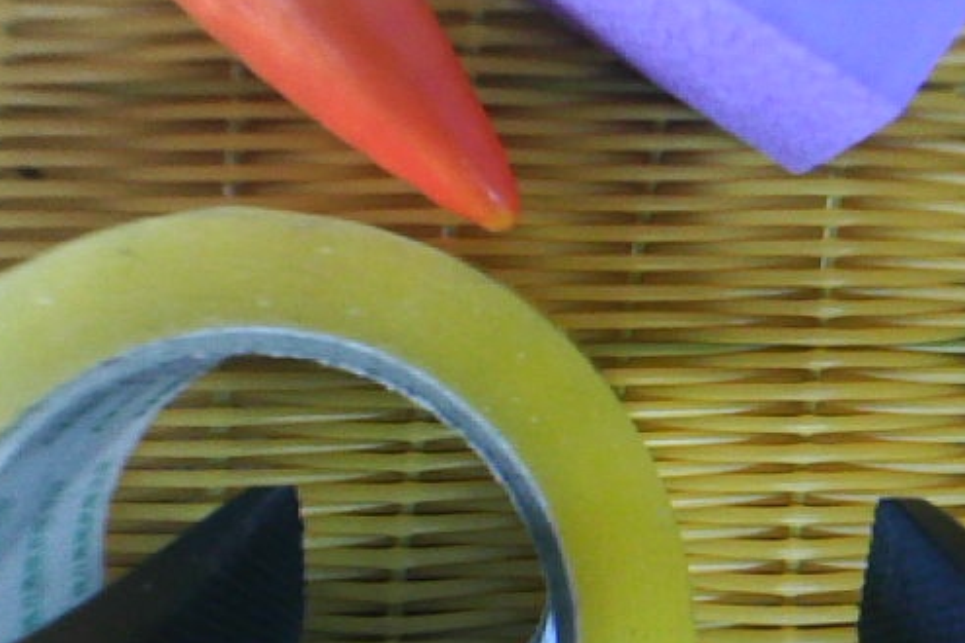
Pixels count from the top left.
Operator: how far should the hand go to the side and up or down to be in front of the purple cube at (x=790, y=0)
a: right 20 mm and up 67 mm b: right 20 mm and down 67 mm
Robot: a
Operator: how far do I still have to push forward to be even with the purple cube at (x=790, y=0)
Robot: 19 mm
